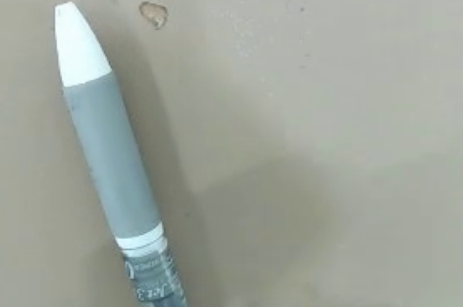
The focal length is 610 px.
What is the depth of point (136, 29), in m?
0.122
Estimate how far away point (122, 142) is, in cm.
12.4
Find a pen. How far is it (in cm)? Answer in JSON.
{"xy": [91, 89], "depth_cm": 11.8}
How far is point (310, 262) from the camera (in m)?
0.144
